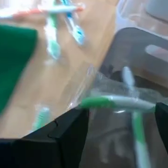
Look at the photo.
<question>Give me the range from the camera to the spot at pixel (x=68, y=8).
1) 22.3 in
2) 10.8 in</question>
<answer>2</answer>
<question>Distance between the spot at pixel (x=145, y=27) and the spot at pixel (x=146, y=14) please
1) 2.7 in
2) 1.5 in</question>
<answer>2</answer>
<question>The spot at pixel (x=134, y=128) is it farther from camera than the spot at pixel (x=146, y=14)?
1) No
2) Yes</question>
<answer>1</answer>
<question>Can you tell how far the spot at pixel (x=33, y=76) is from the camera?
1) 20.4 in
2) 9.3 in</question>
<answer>2</answer>
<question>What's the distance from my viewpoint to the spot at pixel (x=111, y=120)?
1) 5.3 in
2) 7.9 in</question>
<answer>2</answer>
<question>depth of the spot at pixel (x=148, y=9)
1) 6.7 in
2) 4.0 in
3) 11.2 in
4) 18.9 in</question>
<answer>3</answer>
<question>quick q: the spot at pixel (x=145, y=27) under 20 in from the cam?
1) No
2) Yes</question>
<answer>2</answer>
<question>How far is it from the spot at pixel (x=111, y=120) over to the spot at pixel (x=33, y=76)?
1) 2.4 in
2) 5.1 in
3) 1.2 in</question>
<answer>2</answer>
